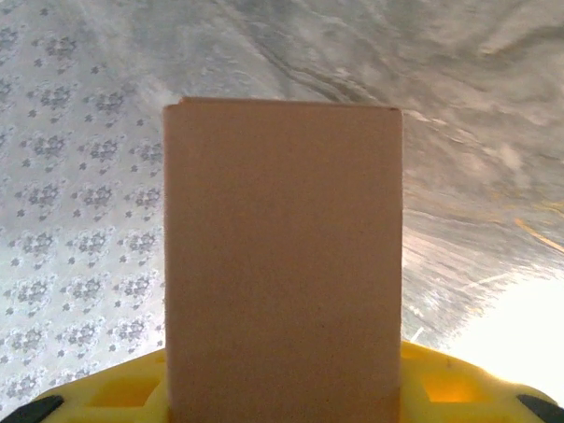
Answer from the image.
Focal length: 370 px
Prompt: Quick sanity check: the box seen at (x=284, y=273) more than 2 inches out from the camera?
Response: yes

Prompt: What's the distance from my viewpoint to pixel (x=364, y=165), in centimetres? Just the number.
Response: 6.4

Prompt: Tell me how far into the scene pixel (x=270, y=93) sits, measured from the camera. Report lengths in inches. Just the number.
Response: 7.7

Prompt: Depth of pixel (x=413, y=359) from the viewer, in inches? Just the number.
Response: 3.0

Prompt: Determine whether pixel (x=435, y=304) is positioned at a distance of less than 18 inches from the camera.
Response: yes

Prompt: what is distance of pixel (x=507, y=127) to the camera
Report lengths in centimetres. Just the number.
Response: 9.8

